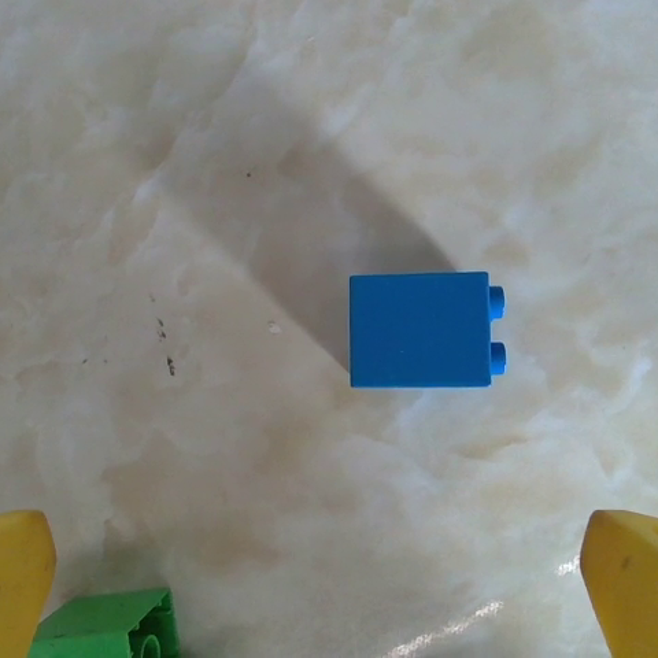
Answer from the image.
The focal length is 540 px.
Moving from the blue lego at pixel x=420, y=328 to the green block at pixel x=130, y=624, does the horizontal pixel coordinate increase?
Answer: No.
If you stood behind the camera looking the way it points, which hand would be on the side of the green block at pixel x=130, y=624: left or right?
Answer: Left.
